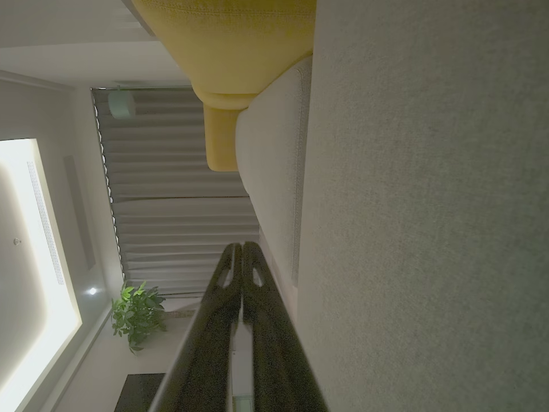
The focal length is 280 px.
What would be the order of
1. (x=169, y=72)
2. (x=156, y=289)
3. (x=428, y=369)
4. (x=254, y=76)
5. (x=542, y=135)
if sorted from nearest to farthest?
(x=542, y=135) < (x=428, y=369) < (x=254, y=76) < (x=169, y=72) < (x=156, y=289)

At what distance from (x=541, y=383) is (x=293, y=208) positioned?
1.901 ft

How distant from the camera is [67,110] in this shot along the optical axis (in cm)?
325.6

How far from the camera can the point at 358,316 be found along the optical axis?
0.24 m

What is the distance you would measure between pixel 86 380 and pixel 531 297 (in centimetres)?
369.5

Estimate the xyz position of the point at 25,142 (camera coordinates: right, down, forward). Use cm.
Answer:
(-239.0, -62.9, 245.8)

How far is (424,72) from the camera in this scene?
6.96 inches

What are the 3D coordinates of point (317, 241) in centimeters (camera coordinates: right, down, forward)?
(5.1, 4.3, 35.0)

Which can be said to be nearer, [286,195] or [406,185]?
[406,185]

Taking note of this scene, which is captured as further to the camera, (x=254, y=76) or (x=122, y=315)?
(x=122, y=315)

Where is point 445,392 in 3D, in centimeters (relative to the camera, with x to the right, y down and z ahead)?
(9.6, 10.5, 15.8)

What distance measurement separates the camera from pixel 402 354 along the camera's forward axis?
0.19 metres

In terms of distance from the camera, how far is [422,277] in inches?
6.95

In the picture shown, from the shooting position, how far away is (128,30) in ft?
5.61

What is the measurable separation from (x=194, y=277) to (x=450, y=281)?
4.40 m

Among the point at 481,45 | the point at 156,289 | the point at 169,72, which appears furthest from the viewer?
the point at 156,289

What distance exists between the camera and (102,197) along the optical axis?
3572mm

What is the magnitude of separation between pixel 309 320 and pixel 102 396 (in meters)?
3.21

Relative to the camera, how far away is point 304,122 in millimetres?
629

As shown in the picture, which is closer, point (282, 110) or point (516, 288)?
point (516, 288)

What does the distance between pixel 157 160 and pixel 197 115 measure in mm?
799

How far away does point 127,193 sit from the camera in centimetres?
372.0

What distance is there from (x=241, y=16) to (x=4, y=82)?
3.17 metres
